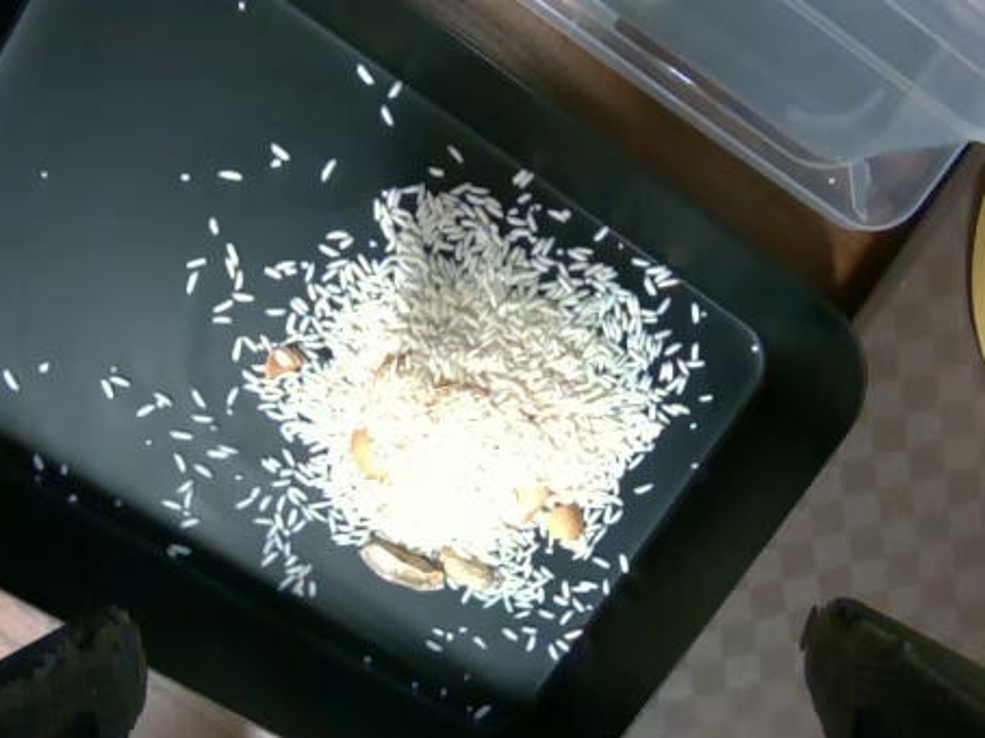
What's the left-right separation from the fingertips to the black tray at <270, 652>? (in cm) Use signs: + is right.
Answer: -6.3
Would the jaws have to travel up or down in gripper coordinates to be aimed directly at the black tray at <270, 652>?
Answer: down
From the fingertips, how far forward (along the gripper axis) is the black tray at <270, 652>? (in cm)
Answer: 9.3
